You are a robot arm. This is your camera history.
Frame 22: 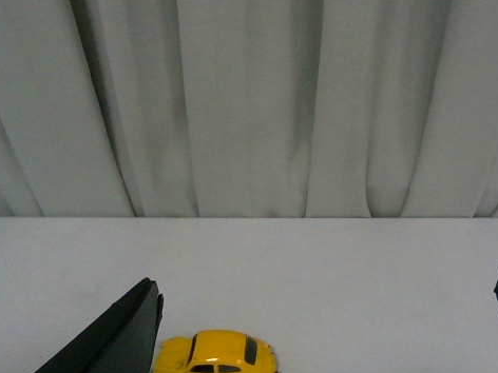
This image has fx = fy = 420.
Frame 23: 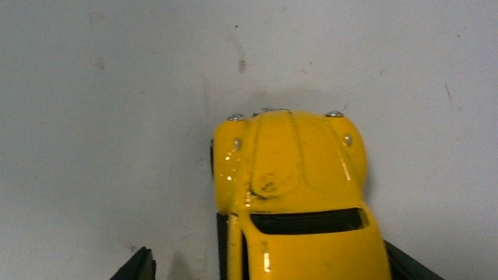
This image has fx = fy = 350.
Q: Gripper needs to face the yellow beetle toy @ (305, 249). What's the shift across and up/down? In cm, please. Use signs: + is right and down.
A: +1.3, -1.3
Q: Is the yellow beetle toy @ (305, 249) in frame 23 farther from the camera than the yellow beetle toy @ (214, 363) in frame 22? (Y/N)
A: N
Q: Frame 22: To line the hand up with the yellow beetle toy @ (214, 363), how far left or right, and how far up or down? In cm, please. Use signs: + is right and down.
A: -5.7, +21.5
